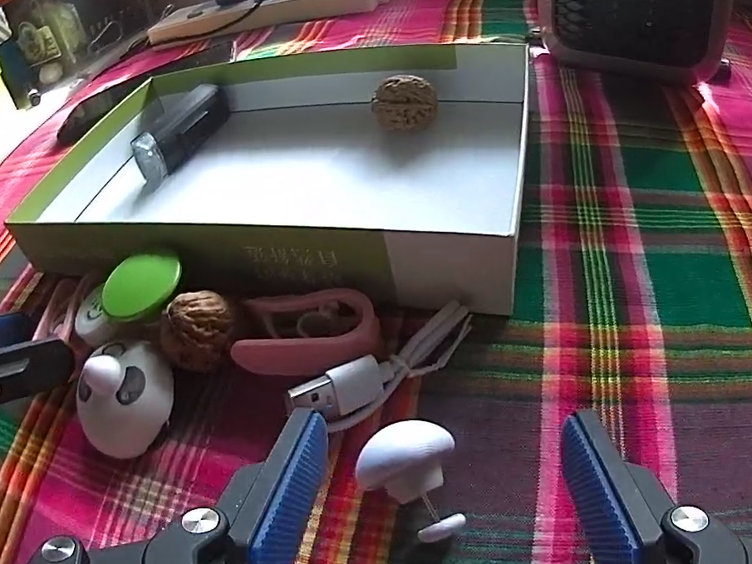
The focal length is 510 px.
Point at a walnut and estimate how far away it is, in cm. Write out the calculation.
Pixel: (403, 99)
Opposite edges: (372, 102), (437, 102)
Span in the image = 437 − 372 = 65 px
Physical span ≈ 3.1 cm
Distance = focal length × physical span ÷ span in the image = 510 × 3.1 ÷ 65 = 24.3 cm
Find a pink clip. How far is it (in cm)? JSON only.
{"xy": [311, 331], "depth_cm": 15.4}
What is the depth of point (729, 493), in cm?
11.7
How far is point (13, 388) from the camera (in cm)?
12.6
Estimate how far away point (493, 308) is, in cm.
16.1
